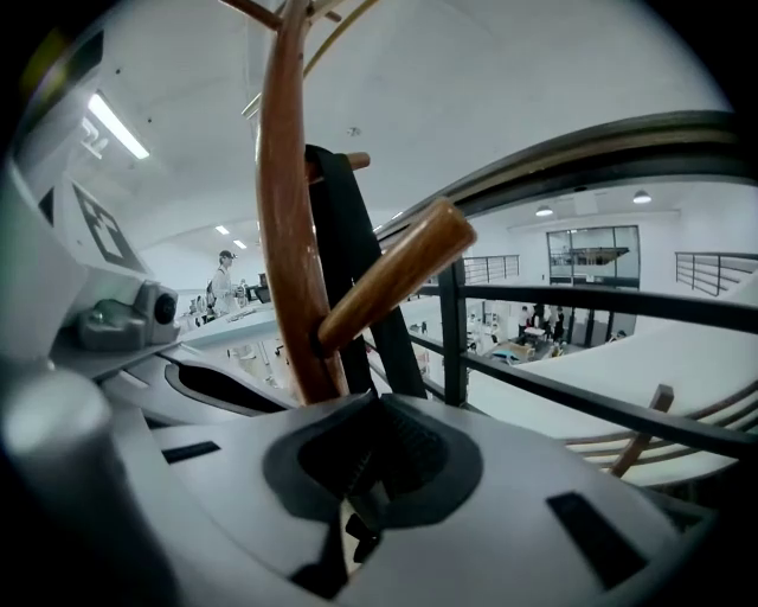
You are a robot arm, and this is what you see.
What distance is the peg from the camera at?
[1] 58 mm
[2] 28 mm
[1]
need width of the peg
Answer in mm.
16 mm.
